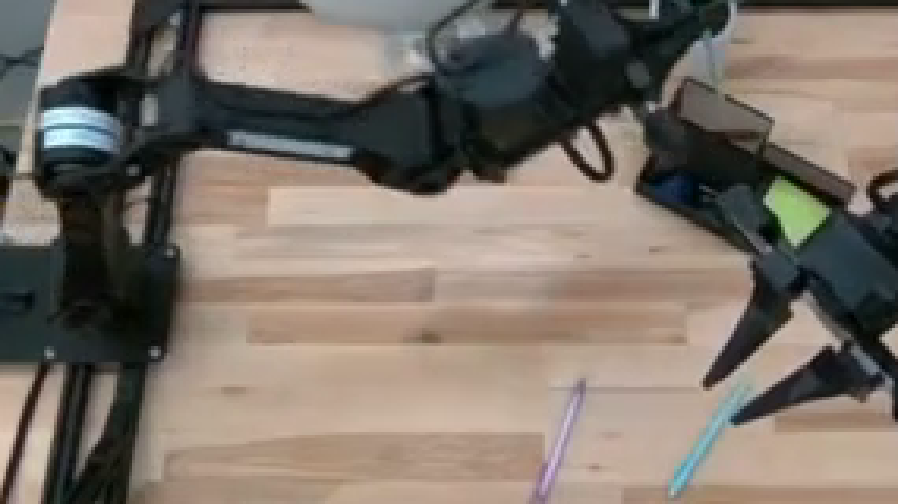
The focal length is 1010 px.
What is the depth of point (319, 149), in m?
0.747
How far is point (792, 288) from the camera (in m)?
0.589
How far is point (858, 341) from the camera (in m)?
0.563
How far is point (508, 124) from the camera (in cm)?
73.1
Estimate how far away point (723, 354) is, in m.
0.586
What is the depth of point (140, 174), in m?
0.703
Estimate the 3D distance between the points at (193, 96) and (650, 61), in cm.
33.6
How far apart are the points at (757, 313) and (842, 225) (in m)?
0.091
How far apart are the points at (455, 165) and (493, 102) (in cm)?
8.2
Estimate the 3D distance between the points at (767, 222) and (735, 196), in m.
0.025
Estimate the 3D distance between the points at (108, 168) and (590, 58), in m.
0.343
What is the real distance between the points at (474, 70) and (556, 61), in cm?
9.4
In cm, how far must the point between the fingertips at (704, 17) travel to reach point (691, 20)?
1.5
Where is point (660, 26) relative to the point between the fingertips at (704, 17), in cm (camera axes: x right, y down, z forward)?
-3.8, 0.9, -1.4
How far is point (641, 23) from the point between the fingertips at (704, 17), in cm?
5.5
